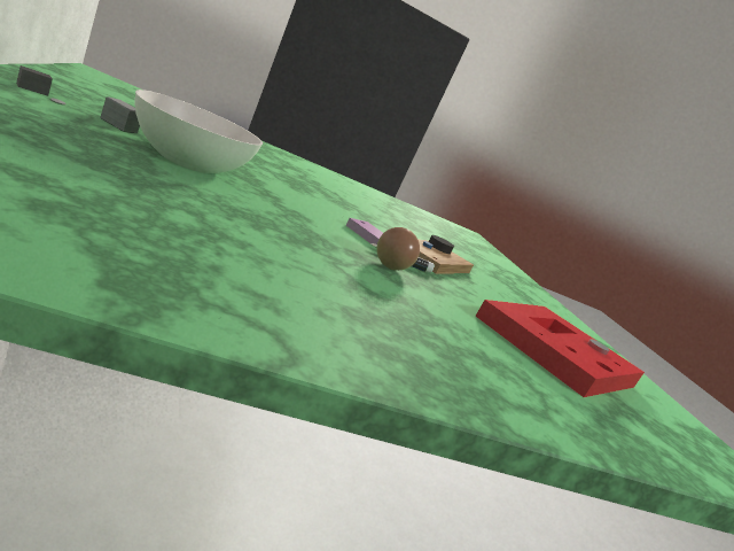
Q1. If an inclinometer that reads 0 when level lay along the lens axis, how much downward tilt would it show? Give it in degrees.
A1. approx. 17°

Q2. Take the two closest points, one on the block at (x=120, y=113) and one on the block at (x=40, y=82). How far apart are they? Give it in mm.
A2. approx. 73 millimetres

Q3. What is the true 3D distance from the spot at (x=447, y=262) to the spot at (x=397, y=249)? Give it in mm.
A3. approx. 177 millimetres

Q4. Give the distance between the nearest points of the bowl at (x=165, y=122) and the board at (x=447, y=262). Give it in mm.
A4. approx. 249 millimetres

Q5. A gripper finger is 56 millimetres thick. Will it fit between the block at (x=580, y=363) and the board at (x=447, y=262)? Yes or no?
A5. yes

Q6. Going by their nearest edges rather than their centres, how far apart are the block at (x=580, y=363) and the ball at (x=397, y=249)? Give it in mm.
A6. approx. 102 millimetres

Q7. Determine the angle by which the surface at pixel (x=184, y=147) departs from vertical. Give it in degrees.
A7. approx. 33°

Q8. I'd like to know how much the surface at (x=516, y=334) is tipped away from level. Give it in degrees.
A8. approx. 90°

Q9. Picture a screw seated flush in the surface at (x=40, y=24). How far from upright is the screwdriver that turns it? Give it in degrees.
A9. approx. 90°

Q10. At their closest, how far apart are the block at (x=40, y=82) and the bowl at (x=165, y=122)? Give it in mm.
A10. approx. 133 millimetres

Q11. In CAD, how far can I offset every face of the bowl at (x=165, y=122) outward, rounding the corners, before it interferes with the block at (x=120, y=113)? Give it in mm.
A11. approx. 15 millimetres

